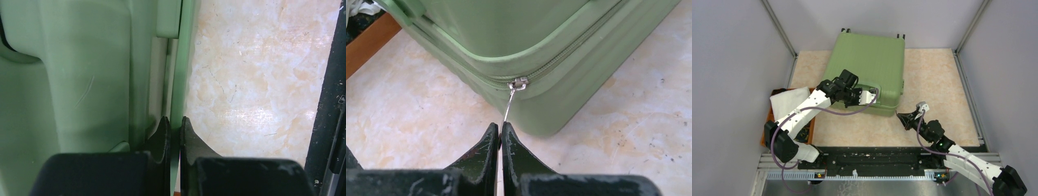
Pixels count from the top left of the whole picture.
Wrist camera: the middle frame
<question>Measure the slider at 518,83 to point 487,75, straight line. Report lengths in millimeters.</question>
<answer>Roughly 22 mm</answer>
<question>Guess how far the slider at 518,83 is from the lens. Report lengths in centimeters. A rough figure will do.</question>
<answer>Roughly 16 cm</answer>
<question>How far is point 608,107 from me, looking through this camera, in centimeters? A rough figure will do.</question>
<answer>Roughly 27 cm</answer>
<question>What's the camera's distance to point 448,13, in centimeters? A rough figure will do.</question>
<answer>Roughly 13 cm</answer>
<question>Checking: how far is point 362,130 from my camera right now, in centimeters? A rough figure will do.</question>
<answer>Roughly 36 cm</answer>
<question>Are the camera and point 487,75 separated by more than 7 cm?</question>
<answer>Yes</answer>
